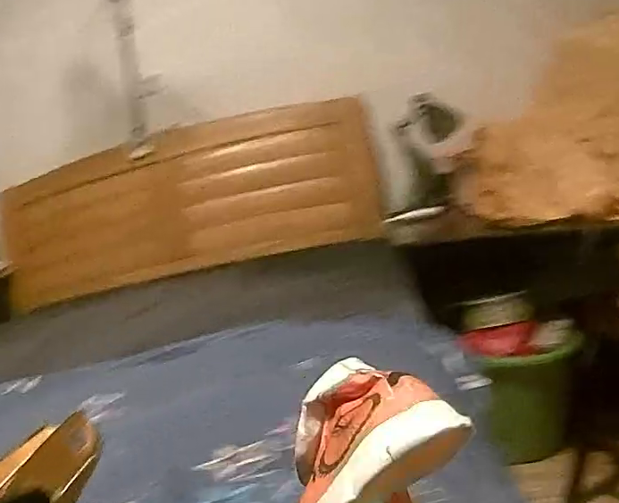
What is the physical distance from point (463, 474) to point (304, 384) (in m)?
0.318

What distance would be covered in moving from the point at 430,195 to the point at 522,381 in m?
0.860

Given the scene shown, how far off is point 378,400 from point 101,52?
221.0 centimetres

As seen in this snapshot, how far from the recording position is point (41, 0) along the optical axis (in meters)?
1.950

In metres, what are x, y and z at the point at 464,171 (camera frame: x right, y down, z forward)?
(0.505, -0.284, 1.781)

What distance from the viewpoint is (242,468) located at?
495 mm

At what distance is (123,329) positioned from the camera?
53.70 inches

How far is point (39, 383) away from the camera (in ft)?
3.337

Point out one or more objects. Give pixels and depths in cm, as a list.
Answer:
- thin orange-and-white wrapper (367, 445): 10.4 cm

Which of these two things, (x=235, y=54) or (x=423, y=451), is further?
(x=235, y=54)

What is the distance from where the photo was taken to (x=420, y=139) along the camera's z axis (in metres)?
1.949

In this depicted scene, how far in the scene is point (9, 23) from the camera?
1962 mm

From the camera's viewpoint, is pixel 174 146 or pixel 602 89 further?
pixel 174 146

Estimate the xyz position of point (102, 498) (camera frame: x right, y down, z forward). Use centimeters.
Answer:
(-21.9, 24.6, 50.1)

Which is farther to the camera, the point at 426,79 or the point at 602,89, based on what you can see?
the point at 426,79

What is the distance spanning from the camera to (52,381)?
39.82 inches

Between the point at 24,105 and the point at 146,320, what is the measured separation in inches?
49.45

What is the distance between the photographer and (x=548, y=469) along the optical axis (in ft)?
3.995
